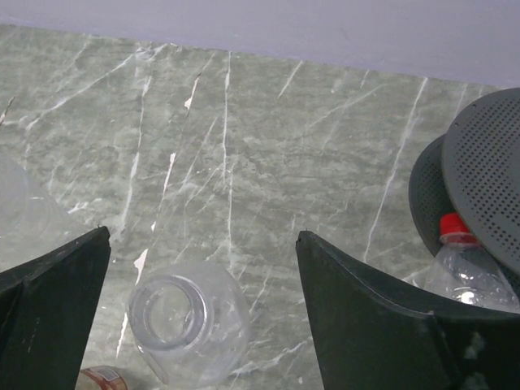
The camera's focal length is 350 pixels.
Prompt: Suppose the red cap located at 453,225 is centered in the frame; which way should the camera turn to center the bottle located at 188,312 instead, right or left?
Response: Left

Prompt: Compared with the red cap located at 453,225, does the bottle located at 188,312 have more room between it and the photo's bottom edge?
Response: No

Prompt: A guess about which side of the red cap located at 453,225 the bottle located at 188,312 is on turned out correct. Which side was guessed, left or right?
Response: Left

Prompt: Suppose the image is a map with north at the top. Is the bottle located at 188,312 north of the red cap located at 453,225?
Response: No

